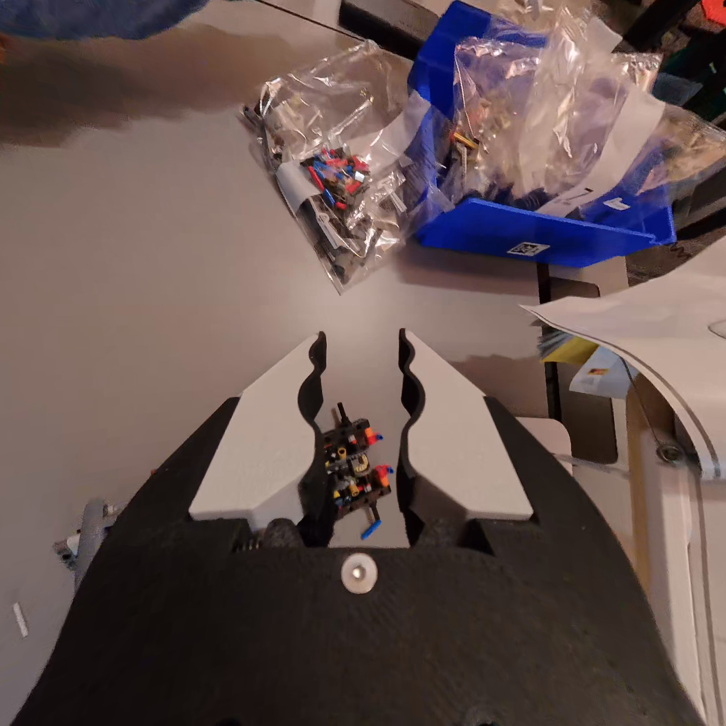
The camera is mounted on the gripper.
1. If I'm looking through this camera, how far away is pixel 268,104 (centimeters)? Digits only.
30.1
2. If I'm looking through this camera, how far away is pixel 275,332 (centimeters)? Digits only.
30.3
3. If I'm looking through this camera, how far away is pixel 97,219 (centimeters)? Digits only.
27.0
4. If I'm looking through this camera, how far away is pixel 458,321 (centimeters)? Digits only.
37.0
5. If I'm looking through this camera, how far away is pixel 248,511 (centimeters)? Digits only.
6.2
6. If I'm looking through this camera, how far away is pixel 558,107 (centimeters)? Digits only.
35.0
